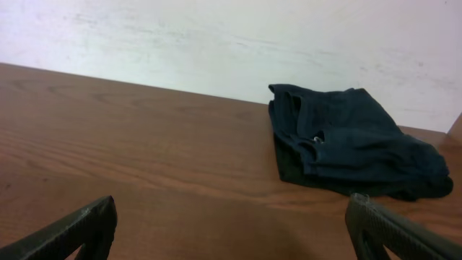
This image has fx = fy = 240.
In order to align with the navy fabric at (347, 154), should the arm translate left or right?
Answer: right
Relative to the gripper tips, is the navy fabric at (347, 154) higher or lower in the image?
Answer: higher
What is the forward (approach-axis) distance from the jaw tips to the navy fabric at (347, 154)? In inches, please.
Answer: about 8.8 inches
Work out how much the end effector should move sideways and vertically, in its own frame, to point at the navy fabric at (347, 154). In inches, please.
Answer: right by 6.8 inches, down by 4.1 inches
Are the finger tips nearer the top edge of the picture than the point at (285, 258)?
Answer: yes
